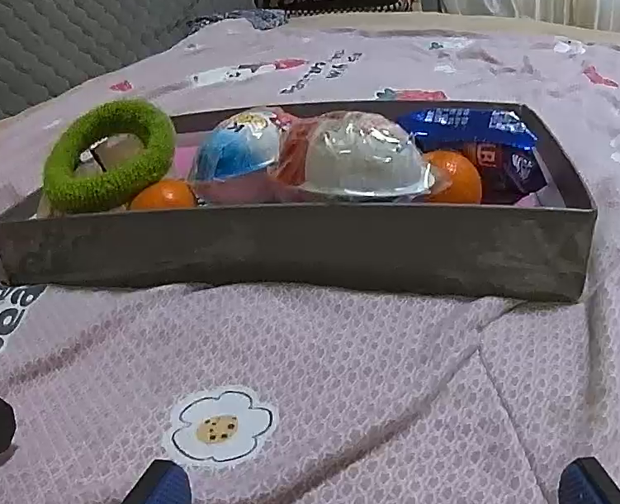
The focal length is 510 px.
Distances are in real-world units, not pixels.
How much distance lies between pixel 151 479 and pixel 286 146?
146 millimetres

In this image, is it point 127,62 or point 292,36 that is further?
point 127,62

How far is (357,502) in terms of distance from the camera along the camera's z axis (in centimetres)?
12.2

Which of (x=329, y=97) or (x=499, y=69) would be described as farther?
(x=499, y=69)

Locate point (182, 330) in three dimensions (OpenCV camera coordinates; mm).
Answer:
(-50, 30, 193)

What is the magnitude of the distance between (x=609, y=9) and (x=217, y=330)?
9.642ft

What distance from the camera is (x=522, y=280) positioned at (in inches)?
7.29

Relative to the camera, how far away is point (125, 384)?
0.17 m

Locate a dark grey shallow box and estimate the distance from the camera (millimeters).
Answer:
(291, 246), 204 millimeters

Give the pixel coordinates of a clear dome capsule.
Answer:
[362, 154]

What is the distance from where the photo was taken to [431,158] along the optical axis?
8.87 inches

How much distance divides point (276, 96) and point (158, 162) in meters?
0.34

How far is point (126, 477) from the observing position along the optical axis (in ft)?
0.44

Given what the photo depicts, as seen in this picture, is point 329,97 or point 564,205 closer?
point 564,205

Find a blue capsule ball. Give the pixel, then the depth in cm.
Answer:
(239, 150), 24.0 cm

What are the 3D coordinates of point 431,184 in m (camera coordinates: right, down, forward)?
(0.047, -0.027, 0.195)

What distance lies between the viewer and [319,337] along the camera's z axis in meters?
0.18

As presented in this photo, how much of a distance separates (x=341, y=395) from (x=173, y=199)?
0.13m

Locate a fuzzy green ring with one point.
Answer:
(110, 153)

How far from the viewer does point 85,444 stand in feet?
0.49

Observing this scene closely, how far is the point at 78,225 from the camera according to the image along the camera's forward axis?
0.23m

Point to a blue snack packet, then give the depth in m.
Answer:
(478, 132), 0.224 m
